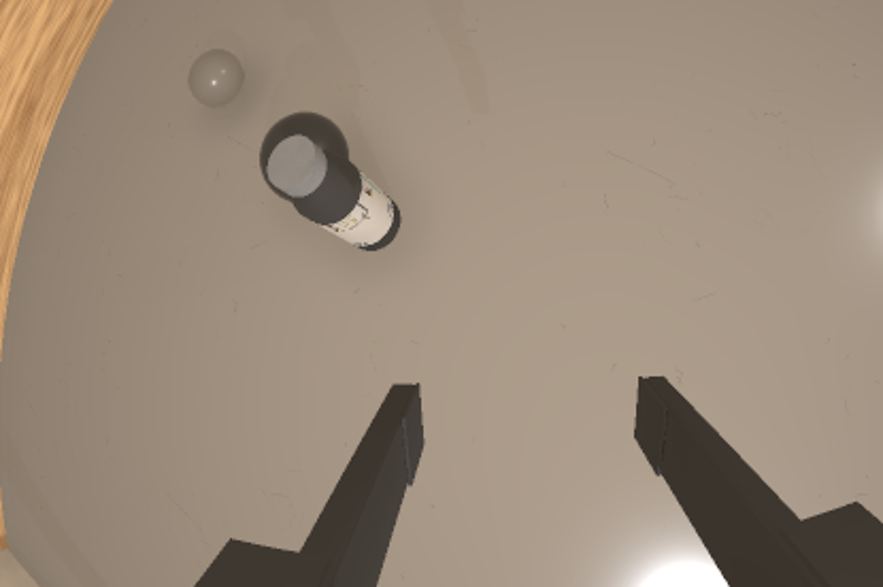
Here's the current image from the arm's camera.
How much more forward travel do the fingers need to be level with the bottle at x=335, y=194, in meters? Close to 0.12 meters.
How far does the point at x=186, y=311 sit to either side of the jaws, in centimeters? Maybe 28 centimeters to the left.
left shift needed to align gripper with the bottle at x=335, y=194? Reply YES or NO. YES.
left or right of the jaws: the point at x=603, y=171 Right.
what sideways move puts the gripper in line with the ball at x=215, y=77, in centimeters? 25 centimeters to the left, more or less.
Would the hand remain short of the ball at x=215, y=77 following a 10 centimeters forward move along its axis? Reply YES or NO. YES.
